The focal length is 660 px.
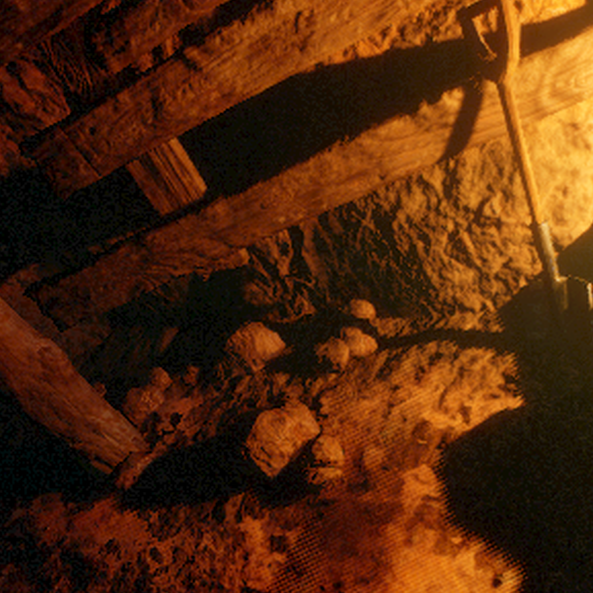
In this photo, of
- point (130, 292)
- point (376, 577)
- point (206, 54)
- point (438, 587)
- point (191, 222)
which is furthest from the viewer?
point (130, 292)

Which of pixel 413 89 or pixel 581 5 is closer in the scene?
pixel 581 5

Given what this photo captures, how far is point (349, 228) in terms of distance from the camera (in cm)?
323

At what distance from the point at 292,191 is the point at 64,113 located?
4.15 ft

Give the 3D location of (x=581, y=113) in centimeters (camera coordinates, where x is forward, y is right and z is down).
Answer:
(264, 101, -62)

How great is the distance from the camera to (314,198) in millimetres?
2754

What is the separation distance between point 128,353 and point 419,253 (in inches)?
79.2

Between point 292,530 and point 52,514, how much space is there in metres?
1.52

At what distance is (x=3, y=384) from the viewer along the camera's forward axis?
116 inches

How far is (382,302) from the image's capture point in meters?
3.36

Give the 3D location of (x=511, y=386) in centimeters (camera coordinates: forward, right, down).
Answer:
(271, 86, 38)

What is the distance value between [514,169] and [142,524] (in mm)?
2317

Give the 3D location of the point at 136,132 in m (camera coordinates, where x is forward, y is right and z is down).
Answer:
(2.56, -0.60, -0.58)

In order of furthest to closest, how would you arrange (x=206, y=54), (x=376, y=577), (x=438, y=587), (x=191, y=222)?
(x=191, y=222)
(x=206, y=54)
(x=376, y=577)
(x=438, y=587)

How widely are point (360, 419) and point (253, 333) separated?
2.70 feet

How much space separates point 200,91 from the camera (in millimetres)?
2489

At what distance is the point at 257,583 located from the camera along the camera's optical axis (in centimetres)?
262

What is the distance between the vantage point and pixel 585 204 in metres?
2.76

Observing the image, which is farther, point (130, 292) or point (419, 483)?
point (130, 292)

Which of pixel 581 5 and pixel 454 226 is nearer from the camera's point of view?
pixel 581 5

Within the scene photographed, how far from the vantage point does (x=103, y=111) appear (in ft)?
8.23

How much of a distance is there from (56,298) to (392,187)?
157cm

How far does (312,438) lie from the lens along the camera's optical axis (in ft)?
9.62
